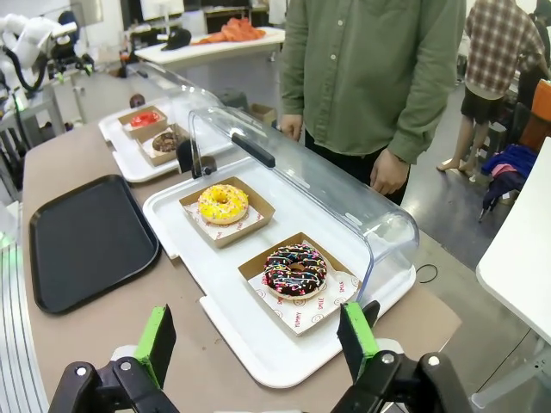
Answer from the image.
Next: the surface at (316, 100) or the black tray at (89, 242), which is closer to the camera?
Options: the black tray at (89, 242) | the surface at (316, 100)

the black tray at (89, 242)

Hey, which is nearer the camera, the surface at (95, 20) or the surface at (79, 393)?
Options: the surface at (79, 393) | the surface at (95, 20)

the surface at (79, 393)

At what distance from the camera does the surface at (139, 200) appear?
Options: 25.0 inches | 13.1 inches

25.0 inches

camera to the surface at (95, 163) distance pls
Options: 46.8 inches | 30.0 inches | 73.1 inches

30.0 inches

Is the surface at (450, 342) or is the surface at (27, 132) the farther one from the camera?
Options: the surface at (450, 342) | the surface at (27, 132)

the surface at (27, 132)

